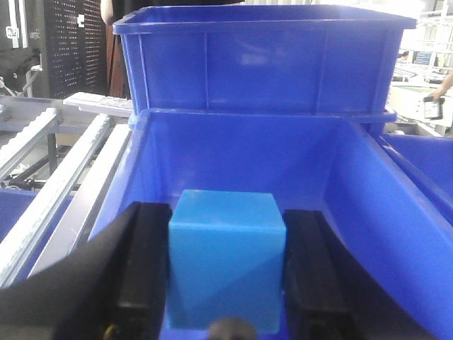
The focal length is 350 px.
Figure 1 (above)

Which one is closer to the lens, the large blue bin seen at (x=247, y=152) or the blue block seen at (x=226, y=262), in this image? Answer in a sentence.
Pretty sure it's the blue block.
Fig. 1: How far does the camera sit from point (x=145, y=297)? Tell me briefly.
About 7.9 cm.
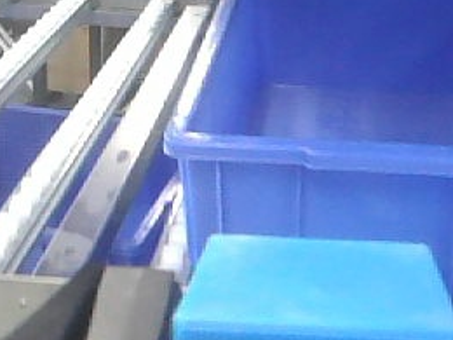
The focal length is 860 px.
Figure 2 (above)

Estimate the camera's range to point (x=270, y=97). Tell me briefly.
113.5 cm or so.
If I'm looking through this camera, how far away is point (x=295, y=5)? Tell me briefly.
About 111.7 cm from the camera.
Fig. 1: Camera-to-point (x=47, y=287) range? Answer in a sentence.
Point (x=47, y=287) sits about 7.0 cm away.
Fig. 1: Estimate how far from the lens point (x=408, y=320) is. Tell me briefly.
Estimated at 6.9 cm.
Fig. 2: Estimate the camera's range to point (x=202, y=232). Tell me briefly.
Close to 65.7 cm.
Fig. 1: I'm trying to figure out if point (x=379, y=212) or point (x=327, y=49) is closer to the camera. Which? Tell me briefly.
Looks like point (x=379, y=212).
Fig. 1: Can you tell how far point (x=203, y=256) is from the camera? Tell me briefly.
10.6 cm or so.
